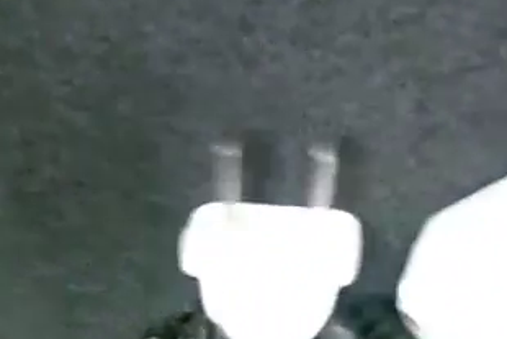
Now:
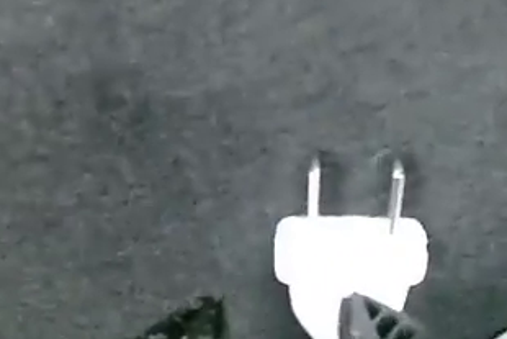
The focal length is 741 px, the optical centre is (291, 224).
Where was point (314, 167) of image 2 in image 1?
moved
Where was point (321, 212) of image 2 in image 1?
moved
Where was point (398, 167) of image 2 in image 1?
moved
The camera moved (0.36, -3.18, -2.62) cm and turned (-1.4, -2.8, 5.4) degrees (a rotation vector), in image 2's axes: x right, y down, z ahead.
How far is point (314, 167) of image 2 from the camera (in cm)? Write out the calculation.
In image 1: it moved, so can't triangulate
Depth by eye ≈ 11.0 cm
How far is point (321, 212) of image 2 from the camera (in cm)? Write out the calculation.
In image 1: it moved, so can't triangulate
Depth by eye ≈ 11.5 cm
